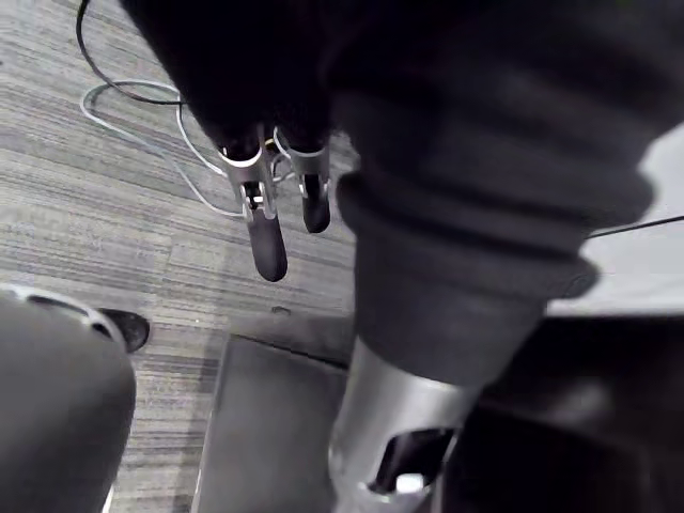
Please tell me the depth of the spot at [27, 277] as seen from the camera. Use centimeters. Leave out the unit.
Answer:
45.6
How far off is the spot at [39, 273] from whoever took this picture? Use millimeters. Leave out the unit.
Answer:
462
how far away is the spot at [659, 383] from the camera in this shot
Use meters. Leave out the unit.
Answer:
0.061
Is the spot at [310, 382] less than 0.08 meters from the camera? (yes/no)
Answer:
No.
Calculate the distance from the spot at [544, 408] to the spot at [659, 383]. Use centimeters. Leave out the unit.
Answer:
2.1
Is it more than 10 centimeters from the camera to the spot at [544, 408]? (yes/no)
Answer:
No.
